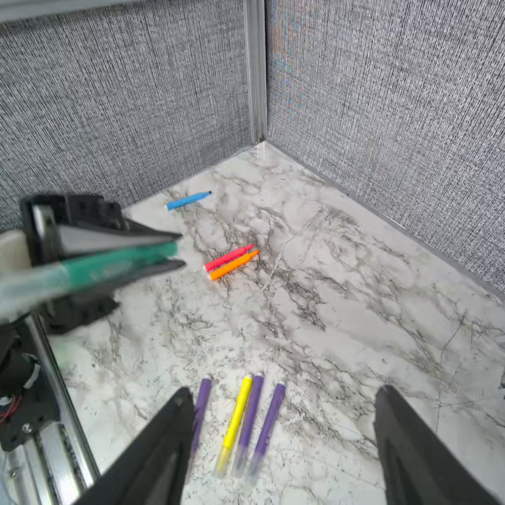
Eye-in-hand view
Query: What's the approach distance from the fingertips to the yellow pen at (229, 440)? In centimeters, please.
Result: 18.8 cm.
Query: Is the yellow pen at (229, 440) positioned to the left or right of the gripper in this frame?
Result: Left.
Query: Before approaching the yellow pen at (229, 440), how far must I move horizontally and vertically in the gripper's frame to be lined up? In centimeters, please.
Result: Left 8.8 cm and down 33.6 cm.
